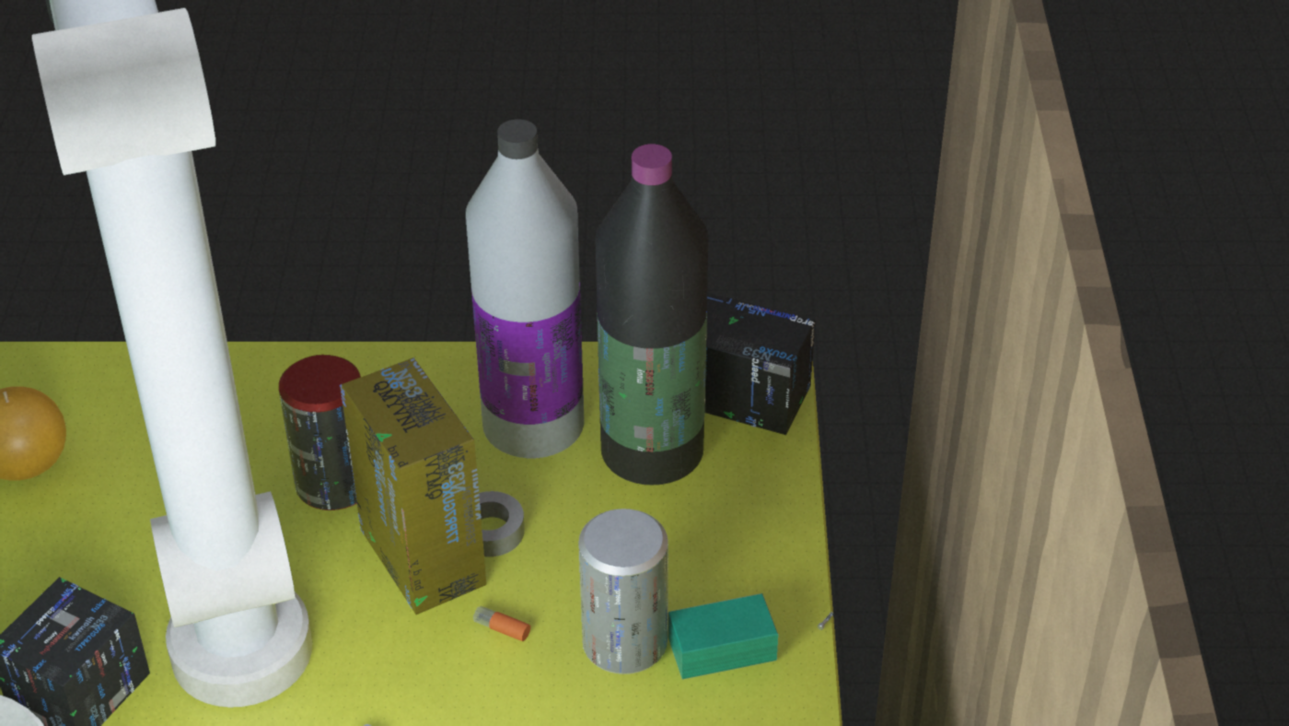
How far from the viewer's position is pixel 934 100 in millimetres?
3428

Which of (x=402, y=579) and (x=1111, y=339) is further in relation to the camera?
(x=402, y=579)

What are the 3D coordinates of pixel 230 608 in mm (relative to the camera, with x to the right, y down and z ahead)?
(-302, 179, 1527)

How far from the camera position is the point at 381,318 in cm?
304.2

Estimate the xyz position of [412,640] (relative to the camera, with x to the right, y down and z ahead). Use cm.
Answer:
(-18.0, 21.6, 163.1)

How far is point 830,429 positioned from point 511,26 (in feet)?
3.597

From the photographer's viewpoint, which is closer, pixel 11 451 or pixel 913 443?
pixel 11 451

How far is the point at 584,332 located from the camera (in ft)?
9.902

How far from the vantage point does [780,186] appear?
3264 millimetres

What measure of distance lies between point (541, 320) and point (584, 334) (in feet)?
4.400

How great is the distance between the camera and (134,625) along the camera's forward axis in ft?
5.134

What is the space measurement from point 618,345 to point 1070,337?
524 millimetres

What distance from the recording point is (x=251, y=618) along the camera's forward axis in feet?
5.103

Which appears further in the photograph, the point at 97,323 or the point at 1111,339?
the point at 97,323

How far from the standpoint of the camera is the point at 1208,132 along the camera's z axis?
336.3 centimetres

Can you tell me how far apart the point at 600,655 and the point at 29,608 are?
1.406ft

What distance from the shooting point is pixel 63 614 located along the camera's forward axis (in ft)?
5.111
